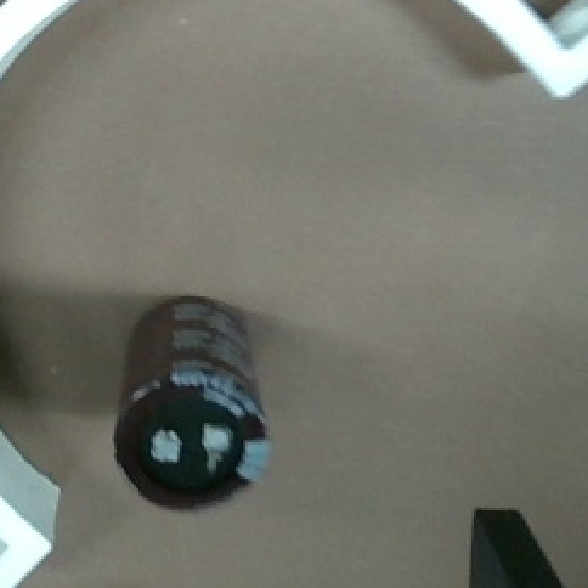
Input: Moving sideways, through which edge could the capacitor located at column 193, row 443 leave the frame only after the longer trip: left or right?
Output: right
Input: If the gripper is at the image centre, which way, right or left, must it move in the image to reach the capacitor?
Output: left
